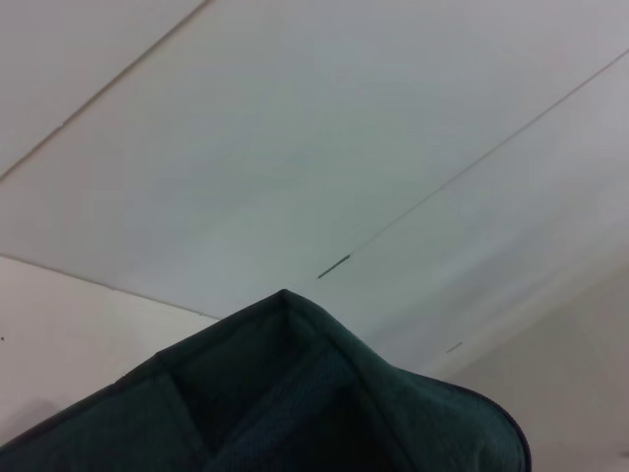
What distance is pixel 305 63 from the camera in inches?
15.41

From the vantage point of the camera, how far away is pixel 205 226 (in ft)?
1.59

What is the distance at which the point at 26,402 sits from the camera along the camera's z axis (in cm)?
34.2

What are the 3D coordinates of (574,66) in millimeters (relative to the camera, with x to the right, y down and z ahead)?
(250, -162, 568)

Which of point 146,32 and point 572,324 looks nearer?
point 146,32

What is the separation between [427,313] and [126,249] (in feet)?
2.14

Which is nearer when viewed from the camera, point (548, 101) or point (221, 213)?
point (221, 213)

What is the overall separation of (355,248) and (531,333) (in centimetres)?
111.6

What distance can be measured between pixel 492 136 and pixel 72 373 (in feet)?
1.44

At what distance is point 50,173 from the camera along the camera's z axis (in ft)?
1.19

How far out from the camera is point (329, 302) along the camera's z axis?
0.75 meters

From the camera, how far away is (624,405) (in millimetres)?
1486

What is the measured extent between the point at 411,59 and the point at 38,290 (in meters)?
0.31

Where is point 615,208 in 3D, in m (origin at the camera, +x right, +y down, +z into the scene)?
(0.532, -0.052, 1.047)

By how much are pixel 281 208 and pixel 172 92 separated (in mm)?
181

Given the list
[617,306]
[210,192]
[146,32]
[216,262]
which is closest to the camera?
[146,32]

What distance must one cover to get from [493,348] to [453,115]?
3.894ft

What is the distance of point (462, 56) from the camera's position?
1.536ft

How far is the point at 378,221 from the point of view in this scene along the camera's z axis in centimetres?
63.0

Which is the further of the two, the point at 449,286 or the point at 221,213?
the point at 449,286

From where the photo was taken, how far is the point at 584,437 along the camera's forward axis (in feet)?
4.92

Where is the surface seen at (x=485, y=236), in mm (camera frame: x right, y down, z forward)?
(244, -3, 831)

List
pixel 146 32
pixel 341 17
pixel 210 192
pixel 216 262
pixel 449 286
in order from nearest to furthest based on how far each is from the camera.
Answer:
pixel 146 32
pixel 341 17
pixel 210 192
pixel 216 262
pixel 449 286
